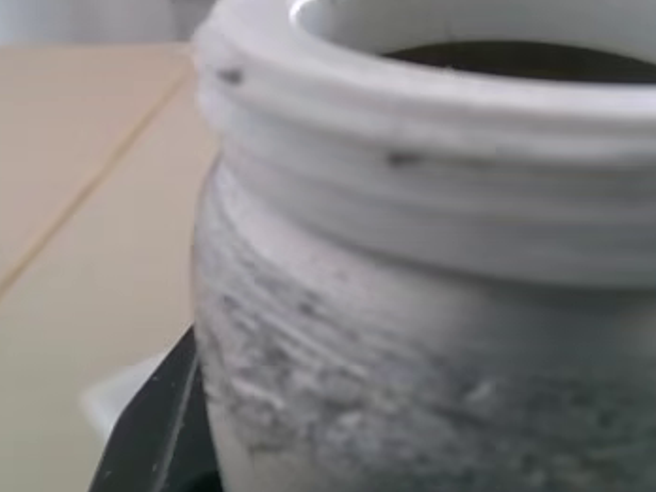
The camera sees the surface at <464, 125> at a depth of 5.0 centimeters.
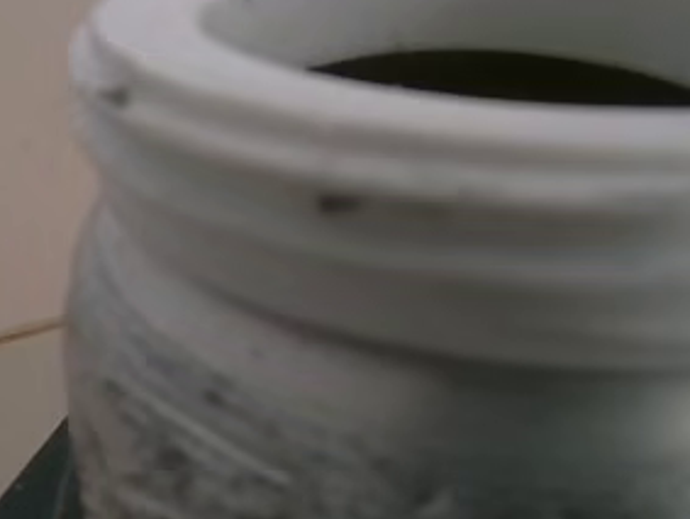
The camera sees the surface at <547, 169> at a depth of 6.5 centimeters.
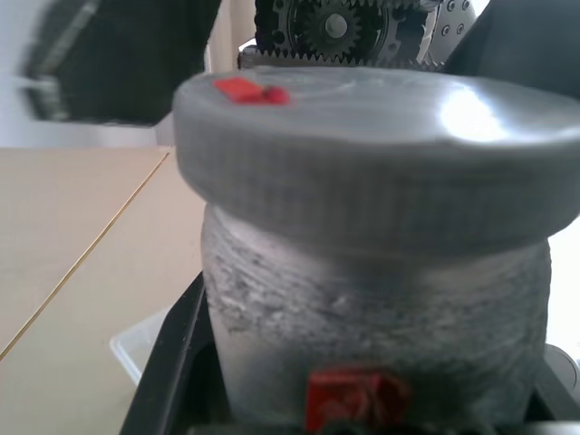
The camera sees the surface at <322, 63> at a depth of 12.2 centimeters.
